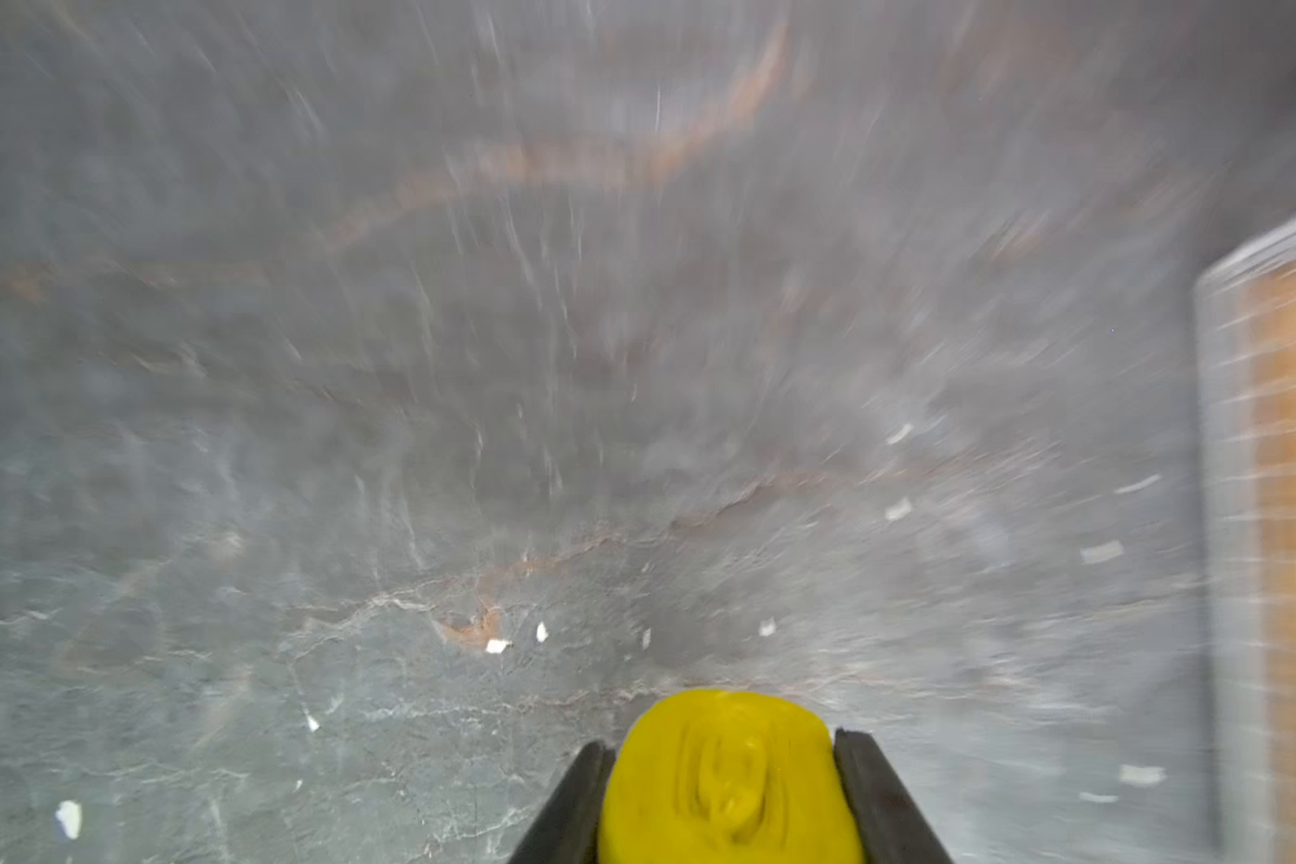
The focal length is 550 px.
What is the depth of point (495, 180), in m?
0.193
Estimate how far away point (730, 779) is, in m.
0.078
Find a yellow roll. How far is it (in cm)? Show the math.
Pixel: (730, 852)
Edge pixels: (599, 833), (857, 833)
Size in the image = 857 - 599 = 258 px
Actual size ≈ 3.5 cm
Depth = focal length * actual size / size in the image = 550 * 3.5 / 258 = 7.5 cm
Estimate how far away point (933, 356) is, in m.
0.196
